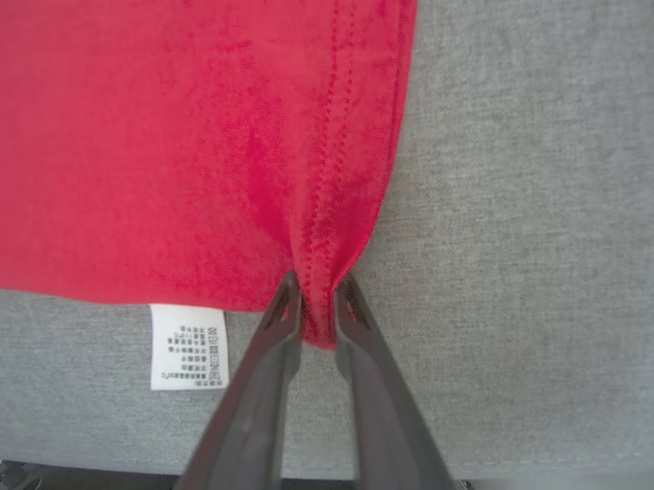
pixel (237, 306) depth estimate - 10 cm
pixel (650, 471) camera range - 10 cm
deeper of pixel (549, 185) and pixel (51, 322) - pixel (51, 322)
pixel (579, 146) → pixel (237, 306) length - 10 cm
